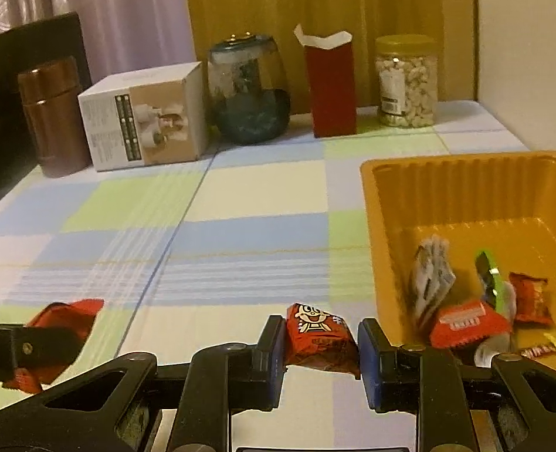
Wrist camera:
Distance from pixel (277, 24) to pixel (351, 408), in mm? 643
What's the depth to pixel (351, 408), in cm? 26.0
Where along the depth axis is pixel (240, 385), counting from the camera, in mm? 91
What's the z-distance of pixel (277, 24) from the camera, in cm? 70.4
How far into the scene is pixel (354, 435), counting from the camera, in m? 0.241
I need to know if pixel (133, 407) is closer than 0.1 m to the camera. Yes.
